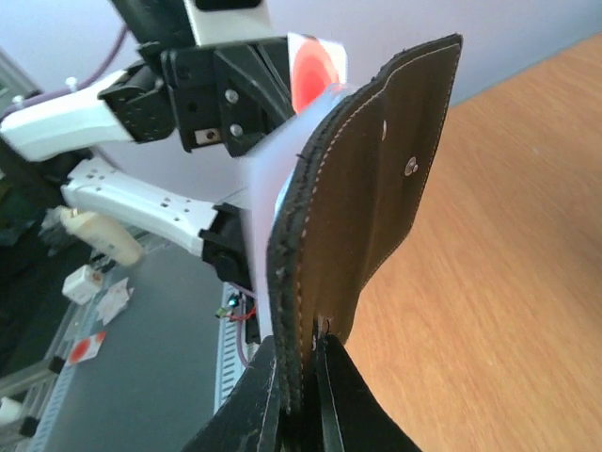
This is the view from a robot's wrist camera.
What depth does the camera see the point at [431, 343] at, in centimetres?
40.5 centimetres
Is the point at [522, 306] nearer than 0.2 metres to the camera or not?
No
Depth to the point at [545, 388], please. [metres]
0.327 metres
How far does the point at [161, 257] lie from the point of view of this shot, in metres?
0.815 metres
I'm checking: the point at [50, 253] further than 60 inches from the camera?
Yes
